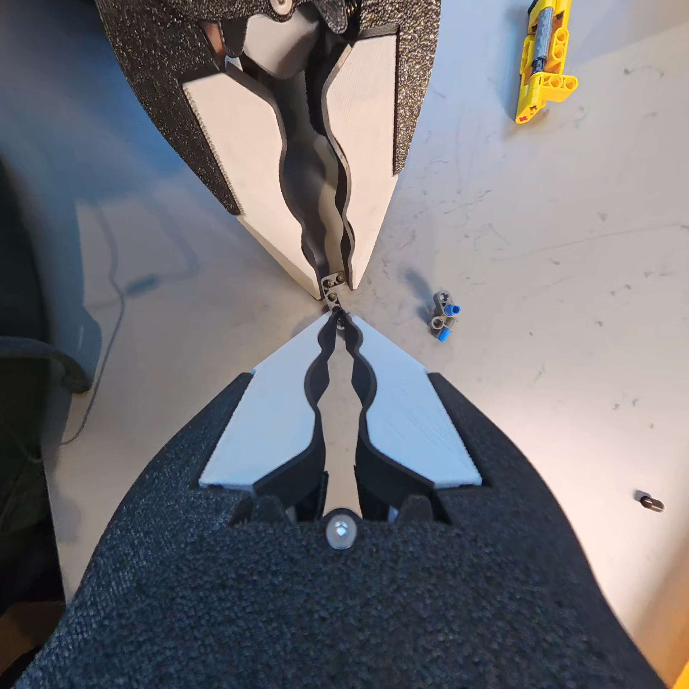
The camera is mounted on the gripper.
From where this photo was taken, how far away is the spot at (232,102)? roughly 9.1 centimetres
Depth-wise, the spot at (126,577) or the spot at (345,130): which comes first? the spot at (126,577)
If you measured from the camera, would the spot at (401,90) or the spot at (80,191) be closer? the spot at (401,90)
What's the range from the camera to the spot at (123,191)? roughly 16.7 centimetres
